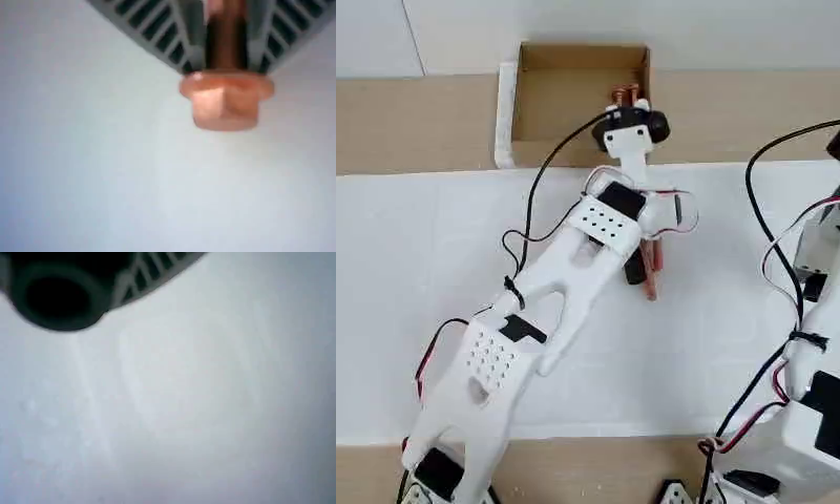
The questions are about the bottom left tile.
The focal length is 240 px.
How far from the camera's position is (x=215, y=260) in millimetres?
182

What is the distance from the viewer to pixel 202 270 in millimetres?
185

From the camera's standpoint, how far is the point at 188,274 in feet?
0.612

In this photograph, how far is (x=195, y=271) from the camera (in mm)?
185

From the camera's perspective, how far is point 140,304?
0.197 m

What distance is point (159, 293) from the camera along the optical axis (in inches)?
7.59
